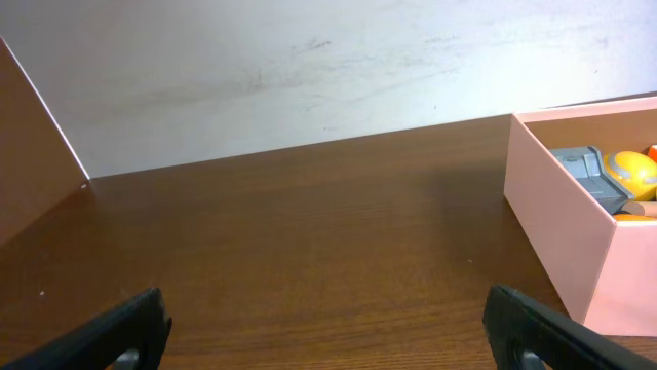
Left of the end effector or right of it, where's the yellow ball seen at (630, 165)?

right

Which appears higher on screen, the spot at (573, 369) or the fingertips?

the fingertips

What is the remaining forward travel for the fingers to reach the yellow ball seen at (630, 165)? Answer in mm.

216 mm

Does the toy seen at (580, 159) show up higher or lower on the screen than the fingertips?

higher

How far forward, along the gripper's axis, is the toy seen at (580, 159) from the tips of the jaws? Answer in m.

0.210 m

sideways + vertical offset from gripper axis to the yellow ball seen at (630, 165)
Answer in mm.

right: 283 mm, then down: 47 mm

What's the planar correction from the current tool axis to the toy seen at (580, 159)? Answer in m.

right: 0.228 m, then down: 0.039 m

